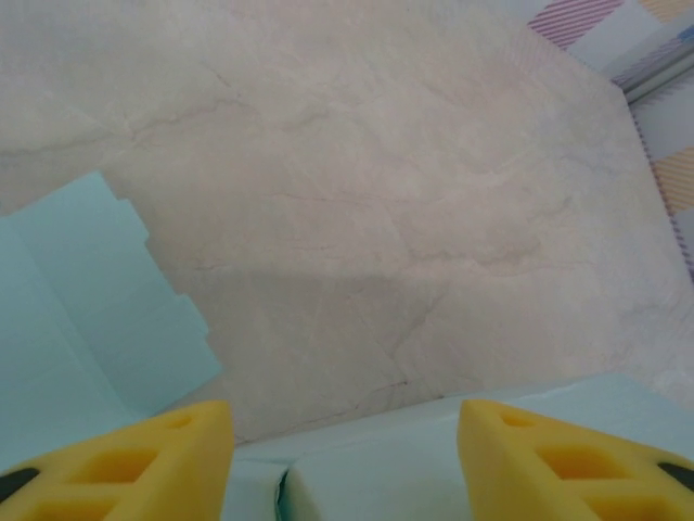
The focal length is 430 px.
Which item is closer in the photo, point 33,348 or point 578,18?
point 33,348

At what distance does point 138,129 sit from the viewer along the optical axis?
0.677 ft

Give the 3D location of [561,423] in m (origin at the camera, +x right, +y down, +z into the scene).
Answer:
(0.040, 0.029, 0.076)

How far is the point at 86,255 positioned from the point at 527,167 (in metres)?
0.370

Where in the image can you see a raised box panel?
[433,450]

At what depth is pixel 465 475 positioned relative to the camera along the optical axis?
0.085m

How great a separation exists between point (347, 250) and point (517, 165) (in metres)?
0.226

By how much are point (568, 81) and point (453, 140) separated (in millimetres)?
294

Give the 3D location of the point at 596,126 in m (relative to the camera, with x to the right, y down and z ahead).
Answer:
(0.321, -0.170, 0.529)

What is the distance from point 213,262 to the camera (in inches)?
8.03

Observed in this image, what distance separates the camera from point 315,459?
0.097 meters

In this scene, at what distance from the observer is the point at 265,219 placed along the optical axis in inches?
8.95

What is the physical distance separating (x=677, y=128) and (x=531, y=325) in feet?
1.728

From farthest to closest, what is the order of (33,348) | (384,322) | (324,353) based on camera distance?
(384,322), (324,353), (33,348)

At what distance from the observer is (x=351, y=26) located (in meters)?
0.327

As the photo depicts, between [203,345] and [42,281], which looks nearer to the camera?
[42,281]

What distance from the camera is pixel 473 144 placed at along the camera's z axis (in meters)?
0.362

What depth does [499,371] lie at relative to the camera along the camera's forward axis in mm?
284
